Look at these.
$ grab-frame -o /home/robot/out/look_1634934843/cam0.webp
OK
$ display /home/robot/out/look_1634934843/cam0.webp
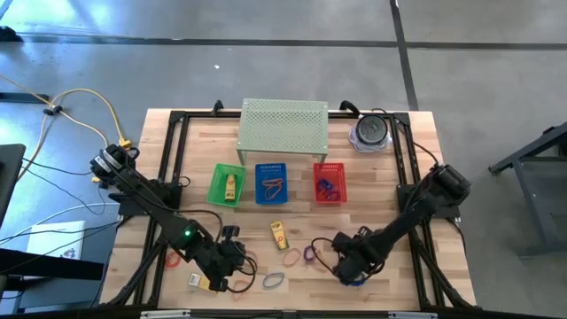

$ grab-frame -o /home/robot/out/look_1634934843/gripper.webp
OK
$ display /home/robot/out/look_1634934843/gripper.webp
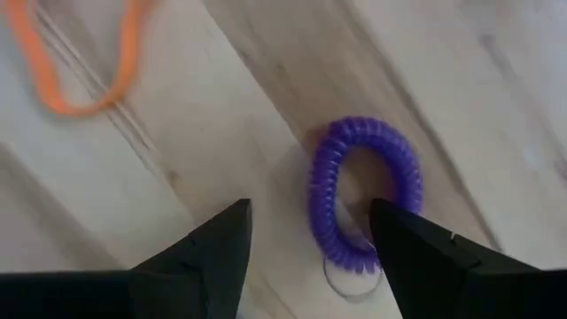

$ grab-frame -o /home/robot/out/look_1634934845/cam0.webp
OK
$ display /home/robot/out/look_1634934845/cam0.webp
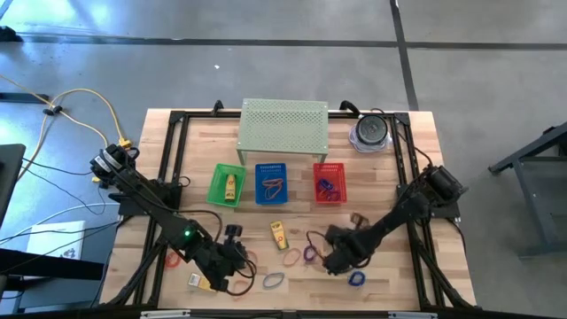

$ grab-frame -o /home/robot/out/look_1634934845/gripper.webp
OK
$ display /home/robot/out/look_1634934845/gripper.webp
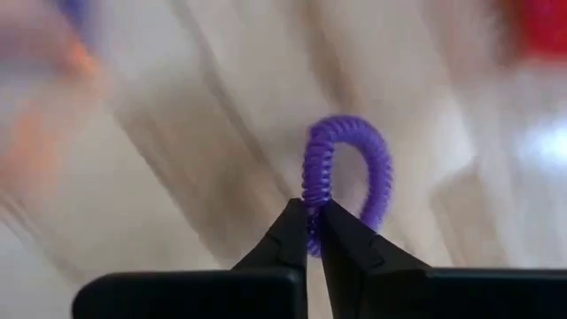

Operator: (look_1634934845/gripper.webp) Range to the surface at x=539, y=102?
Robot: The camera is 5.5 in from the surface at x=539, y=102.
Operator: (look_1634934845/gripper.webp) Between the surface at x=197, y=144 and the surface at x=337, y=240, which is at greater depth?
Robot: I'd go with the surface at x=197, y=144.
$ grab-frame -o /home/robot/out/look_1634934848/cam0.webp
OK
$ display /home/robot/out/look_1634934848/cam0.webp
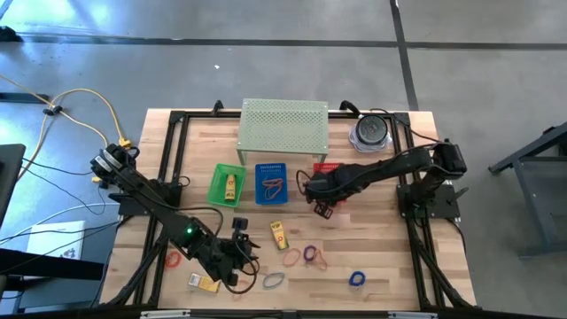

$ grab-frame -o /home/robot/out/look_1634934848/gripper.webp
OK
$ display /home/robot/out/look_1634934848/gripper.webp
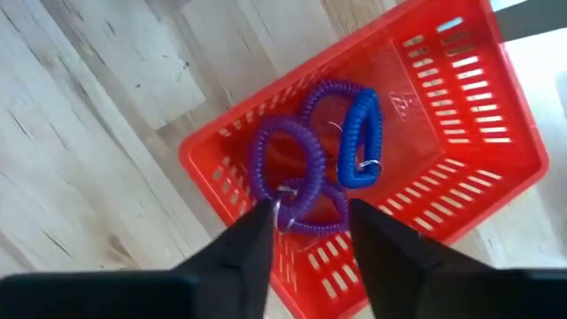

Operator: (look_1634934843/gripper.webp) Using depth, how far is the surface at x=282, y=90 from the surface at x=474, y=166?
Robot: Looks like 3.2 in.
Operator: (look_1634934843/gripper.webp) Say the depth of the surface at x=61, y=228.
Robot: It's roughly 4.5 in from the lens.
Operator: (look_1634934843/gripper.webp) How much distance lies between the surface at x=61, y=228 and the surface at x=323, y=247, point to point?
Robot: I get 4.1 in.
